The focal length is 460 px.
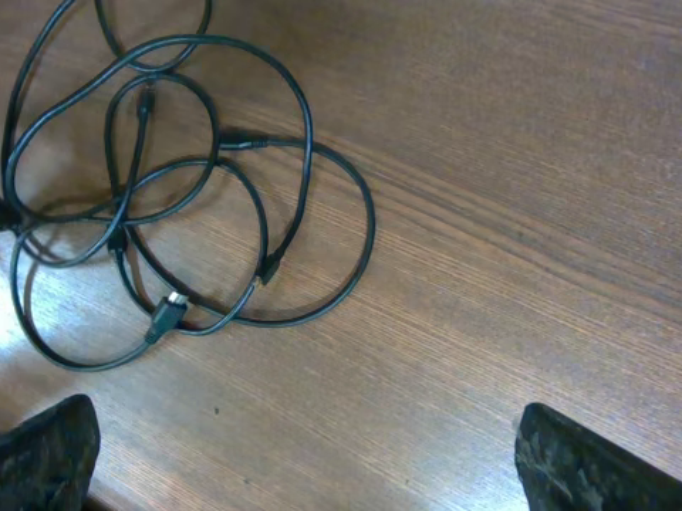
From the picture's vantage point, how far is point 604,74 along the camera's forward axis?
326 millimetres

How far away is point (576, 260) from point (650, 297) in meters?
0.049

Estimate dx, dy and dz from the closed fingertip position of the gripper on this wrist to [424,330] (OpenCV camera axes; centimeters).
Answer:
(6.5, 1.9, 23.9)

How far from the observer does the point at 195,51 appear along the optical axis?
0.384 metres

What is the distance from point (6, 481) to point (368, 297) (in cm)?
28.7

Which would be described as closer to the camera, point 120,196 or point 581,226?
point 581,226

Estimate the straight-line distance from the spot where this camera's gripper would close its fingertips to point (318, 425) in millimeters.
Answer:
265

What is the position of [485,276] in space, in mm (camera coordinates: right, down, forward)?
(100, 14, 330)

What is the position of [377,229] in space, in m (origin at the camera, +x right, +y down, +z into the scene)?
(0.026, -0.019, 0.345)

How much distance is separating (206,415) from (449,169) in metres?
0.265

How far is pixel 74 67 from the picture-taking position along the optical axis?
15.97 inches

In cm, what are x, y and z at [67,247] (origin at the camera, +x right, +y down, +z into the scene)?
(-24.3, -0.7, 39.3)

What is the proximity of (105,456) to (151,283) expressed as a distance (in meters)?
0.151

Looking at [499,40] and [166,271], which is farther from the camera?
[166,271]

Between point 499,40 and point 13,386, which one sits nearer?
point 499,40

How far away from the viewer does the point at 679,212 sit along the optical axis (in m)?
0.311

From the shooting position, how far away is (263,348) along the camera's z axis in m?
0.354

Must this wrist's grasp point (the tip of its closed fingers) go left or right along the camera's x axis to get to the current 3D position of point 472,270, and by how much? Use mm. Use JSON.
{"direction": "right", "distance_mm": 98}

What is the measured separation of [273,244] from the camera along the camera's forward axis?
0.359 metres

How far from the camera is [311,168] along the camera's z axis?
358 millimetres

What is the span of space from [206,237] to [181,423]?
0.152m

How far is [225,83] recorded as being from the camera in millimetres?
377

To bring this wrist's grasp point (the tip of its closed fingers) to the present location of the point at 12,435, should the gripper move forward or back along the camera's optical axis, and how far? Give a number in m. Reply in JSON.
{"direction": "back", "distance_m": 0.025}

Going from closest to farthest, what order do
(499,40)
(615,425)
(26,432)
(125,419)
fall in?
(26,432) < (615,425) < (499,40) < (125,419)

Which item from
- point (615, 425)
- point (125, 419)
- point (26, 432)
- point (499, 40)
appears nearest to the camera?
point (26, 432)

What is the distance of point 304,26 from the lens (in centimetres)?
36.8

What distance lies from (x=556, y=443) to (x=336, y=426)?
27.7 cm
